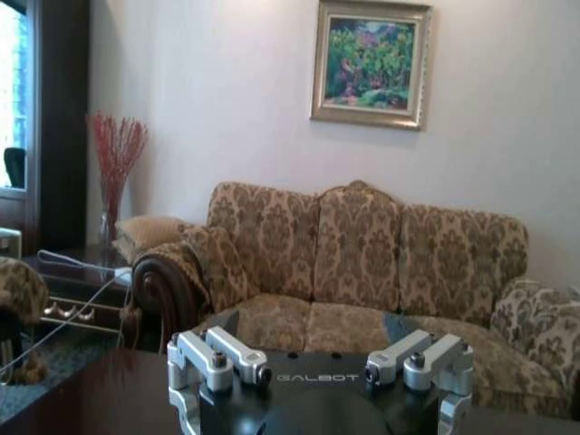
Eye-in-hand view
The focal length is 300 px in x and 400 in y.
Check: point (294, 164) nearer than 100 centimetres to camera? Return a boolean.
false
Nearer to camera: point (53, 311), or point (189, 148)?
point (53, 311)
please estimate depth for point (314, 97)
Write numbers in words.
two hundred twenty-three centimetres
